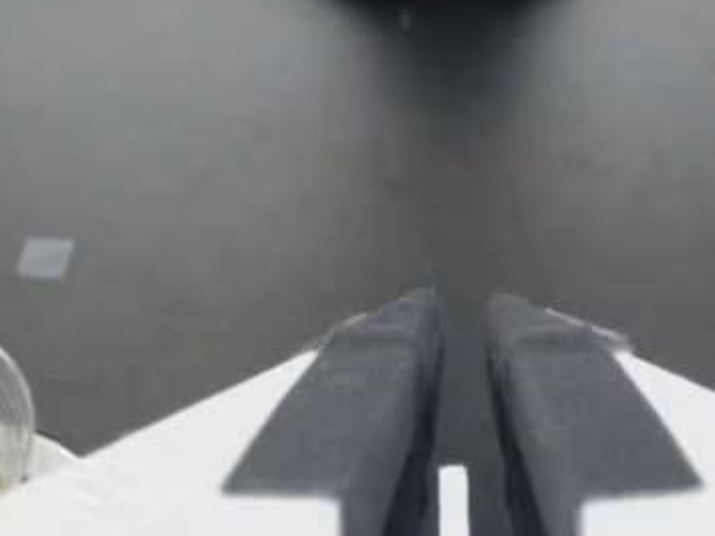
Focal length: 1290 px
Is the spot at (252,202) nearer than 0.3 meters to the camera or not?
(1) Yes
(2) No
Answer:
(2)
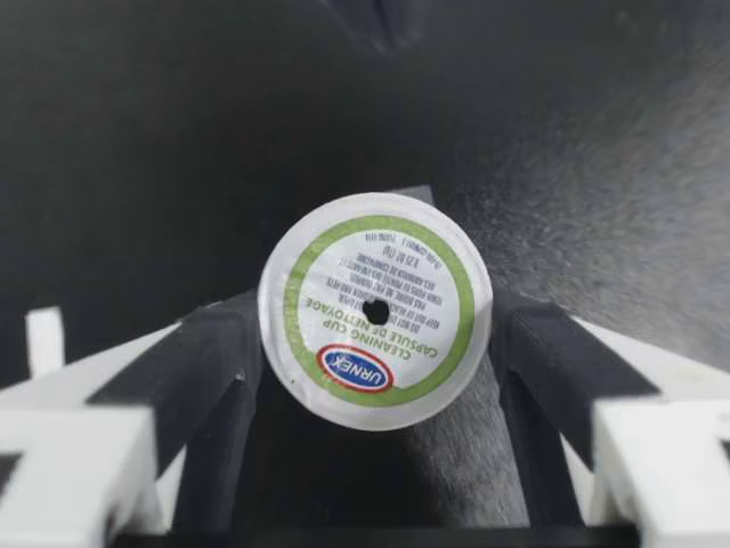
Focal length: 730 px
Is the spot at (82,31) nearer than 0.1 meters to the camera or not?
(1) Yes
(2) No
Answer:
(2)
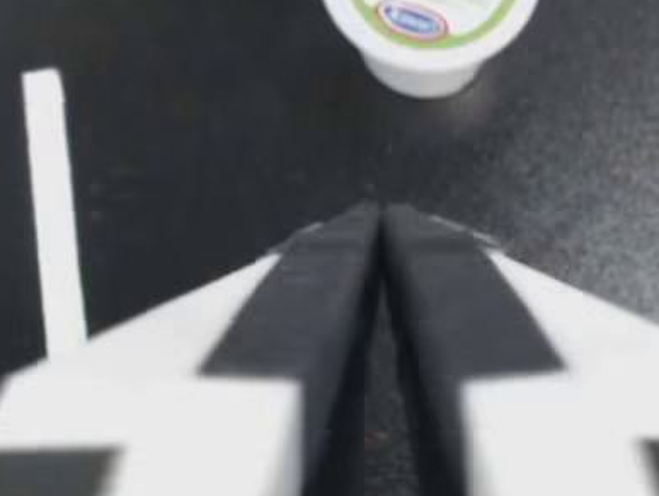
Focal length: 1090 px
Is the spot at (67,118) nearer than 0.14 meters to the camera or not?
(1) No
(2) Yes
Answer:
(1)
